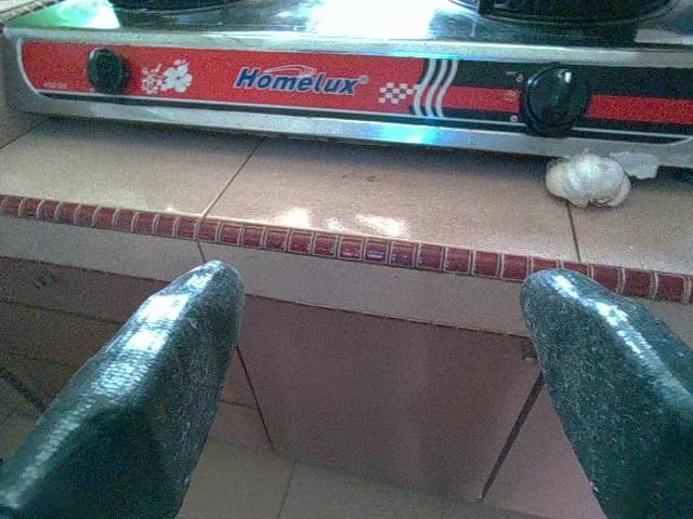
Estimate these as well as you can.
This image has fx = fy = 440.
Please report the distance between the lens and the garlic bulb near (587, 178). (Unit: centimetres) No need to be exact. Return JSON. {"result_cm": 30}
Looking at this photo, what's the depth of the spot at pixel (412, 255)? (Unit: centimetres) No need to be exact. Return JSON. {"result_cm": 30}
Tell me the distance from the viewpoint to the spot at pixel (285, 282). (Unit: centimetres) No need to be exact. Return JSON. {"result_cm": 34}
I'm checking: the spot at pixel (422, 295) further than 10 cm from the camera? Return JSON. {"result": true}
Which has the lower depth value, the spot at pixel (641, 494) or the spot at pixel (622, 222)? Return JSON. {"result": "spot at pixel (641, 494)"}
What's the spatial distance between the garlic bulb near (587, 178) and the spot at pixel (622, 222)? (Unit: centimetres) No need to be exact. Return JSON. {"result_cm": 4}
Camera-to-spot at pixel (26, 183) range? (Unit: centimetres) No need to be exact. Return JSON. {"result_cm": 38}
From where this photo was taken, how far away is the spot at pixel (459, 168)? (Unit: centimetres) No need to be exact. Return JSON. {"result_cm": 36}
